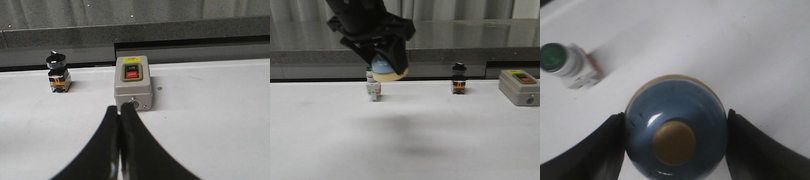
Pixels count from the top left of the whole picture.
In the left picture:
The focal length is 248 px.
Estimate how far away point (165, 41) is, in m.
0.511
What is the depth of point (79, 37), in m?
0.502
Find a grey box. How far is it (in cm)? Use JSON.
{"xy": [132, 82], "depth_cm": 38.1}
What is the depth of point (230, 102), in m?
0.398
